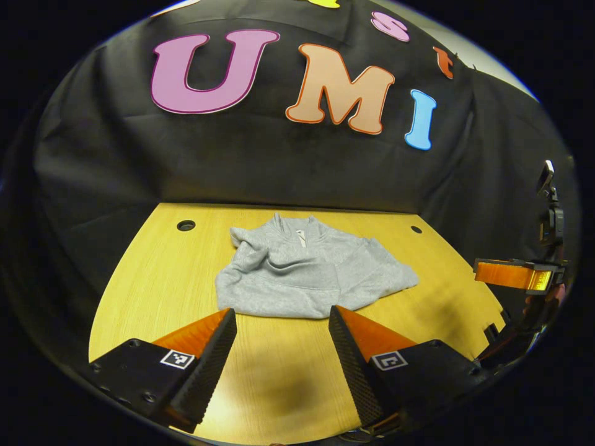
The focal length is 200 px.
Input: Which is farther out, point <305, 134> or point <399, 212>?
(1) point <305, 134>
(2) point <399, 212>
Output: (2)
Input: am i right that point <266, 106> is further from camera than point <318, 142>
(1) Yes
(2) No
Output: (2)
Input: Point <215, 225> — depth?
(1) 10.2 inches
(2) 5.2 inches
(3) 20.3 inches
(4) 40.2 inches
Output: (3)
Input: What is the distance between the camera and point <317, 88>?
(1) 10.5 inches
(2) 4.4 inches
(3) 16.3 inches
(4) 6.8 inches
Output: (3)
Input: the depth at point <313, 104>?
(1) 8.9 inches
(2) 17.6 inches
Output: (2)
Input: Point <266, 106> and point <318, 142>: distance?
(1) 16.0 inches
(2) 7.5 inches
(3) 3.5 inches
Output: (2)
